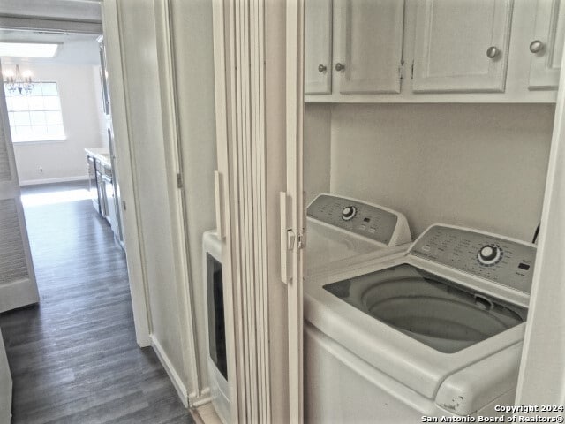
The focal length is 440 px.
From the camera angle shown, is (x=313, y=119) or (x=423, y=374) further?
(x=313, y=119)

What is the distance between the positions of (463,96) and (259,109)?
2.01 feet

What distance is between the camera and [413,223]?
6.20 feet

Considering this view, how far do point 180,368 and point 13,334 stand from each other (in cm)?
142

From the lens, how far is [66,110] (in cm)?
830

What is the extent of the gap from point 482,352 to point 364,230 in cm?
90

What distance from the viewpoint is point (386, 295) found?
1438 mm

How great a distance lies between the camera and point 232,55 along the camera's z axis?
118 cm

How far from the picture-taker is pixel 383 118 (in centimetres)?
198

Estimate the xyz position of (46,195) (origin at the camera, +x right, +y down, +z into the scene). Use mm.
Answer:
(-3945, -273, 7270)

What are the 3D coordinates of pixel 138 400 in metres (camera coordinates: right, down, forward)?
(-0.74, 0.96, 2.22)

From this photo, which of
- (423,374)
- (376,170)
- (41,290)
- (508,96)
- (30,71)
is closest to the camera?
(423,374)

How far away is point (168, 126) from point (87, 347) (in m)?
1.65

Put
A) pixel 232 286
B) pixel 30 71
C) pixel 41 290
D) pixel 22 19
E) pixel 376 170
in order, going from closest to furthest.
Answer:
pixel 232 286, pixel 376 170, pixel 22 19, pixel 41 290, pixel 30 71

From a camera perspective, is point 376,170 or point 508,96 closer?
point 508,96

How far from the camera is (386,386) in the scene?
1.03 m

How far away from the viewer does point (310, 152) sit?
2.27m

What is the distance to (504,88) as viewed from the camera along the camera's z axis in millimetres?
1156

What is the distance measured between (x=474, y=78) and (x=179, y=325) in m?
1.62

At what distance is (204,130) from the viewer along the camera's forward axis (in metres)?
1.87

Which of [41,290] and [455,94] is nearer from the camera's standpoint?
[455,94]

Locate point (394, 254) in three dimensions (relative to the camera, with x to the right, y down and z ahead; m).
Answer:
(0.43, 0.17, 1.68)

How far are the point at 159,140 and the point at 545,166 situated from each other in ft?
4.92
